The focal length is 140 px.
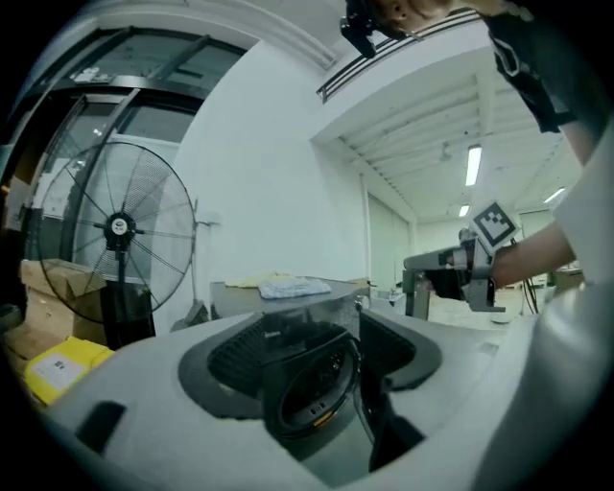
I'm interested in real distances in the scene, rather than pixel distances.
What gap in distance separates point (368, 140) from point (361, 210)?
1.065 m

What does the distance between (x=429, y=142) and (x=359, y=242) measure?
6.228 feet

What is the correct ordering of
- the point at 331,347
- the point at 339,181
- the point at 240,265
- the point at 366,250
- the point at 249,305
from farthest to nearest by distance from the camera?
the point at 366,250
the point at 339,181
the point at 240,265
the point at 331,347
the point at 249,305

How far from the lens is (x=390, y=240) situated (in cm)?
327.1

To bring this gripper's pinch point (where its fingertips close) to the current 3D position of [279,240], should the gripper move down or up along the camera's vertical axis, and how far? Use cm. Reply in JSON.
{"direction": "up", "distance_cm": 8.0}

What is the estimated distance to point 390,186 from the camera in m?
2.934

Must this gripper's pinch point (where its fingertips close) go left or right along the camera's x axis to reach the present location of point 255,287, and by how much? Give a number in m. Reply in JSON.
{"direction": "left", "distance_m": 0.228}

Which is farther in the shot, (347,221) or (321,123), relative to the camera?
(347,221)

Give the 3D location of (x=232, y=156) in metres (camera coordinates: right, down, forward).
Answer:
(-0.606, -0.681, 0.959)

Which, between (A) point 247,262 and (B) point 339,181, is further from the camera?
(B) point 339,181

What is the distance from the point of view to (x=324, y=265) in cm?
152.3

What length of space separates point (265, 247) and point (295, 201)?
1.723 ft

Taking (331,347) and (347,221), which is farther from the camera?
(347,221)

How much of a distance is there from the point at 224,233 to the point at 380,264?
2760mm

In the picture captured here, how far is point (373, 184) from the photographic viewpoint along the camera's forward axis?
98.41 inches

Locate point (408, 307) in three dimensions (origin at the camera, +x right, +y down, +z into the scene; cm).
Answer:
(181.3, 118.5, 225.1)

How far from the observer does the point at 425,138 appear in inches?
58.26

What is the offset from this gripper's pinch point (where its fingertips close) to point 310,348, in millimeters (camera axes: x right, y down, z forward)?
(-7, 237, 238)

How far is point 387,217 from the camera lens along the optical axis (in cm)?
327.0

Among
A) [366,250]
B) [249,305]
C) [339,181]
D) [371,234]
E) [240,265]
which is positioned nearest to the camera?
[249,305]

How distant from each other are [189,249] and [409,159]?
311.9cm

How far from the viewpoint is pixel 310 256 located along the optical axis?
140.0 centimetres

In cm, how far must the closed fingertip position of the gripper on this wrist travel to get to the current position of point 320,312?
31.2

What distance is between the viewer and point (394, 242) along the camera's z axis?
3.465 meters

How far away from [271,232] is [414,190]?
3621 mm

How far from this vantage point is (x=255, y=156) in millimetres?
1086

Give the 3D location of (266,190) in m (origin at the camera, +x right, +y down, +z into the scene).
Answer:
(-0.365, -0.444, 1.141)
